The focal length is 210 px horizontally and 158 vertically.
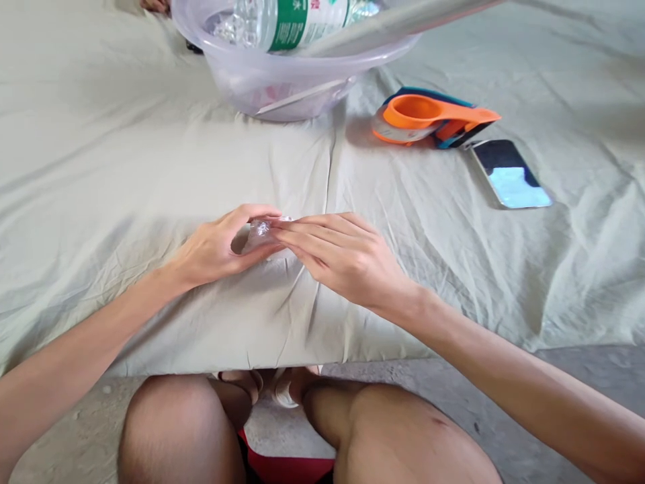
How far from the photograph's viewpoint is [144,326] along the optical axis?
0.19 meters

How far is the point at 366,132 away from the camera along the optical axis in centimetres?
41.9

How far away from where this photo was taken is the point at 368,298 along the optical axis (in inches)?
8.69

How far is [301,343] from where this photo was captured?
0.855ft

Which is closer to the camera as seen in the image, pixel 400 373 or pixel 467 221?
pixel 467 221

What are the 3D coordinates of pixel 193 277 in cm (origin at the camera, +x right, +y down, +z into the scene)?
(-12.9, 5.0, 19.1)

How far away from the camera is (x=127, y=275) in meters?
0.20

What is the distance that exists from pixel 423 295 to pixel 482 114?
37.9cm

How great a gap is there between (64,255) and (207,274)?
20.7cm

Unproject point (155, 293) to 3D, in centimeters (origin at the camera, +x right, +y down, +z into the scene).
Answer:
(-16.2, 7.0, 17.0)

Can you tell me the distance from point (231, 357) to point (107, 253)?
23.5cm

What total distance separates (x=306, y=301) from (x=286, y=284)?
3.7 cm

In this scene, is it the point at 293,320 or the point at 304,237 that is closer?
the point at 304,237

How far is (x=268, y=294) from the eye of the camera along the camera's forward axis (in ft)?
0.86

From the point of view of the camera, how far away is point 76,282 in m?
0.17

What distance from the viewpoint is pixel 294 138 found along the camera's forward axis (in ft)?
1.21

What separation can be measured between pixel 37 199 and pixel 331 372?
932mm

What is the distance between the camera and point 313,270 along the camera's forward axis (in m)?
0.22

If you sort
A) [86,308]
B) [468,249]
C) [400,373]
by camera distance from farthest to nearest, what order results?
[400,373] → [468,249] → [86,308]

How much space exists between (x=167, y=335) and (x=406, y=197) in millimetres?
421

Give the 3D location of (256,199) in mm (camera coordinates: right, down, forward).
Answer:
(-93, -83, 304)

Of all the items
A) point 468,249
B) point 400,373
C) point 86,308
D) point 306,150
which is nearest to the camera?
point 86,308
